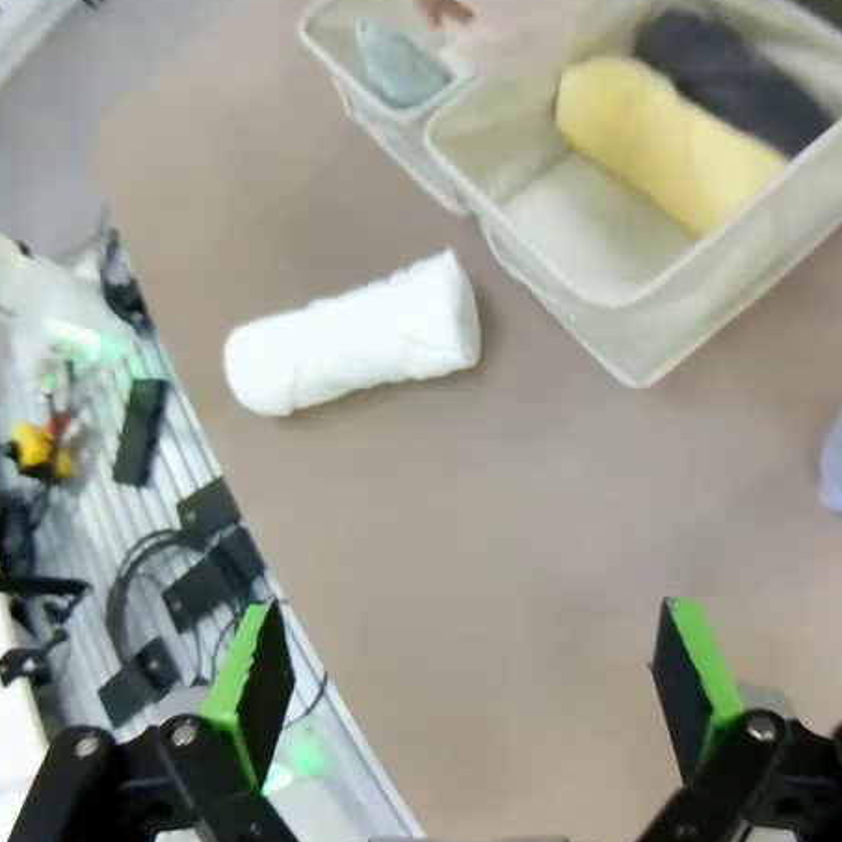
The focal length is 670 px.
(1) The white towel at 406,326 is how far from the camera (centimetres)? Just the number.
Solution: 49.5
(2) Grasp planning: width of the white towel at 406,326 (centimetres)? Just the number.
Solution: 7.6
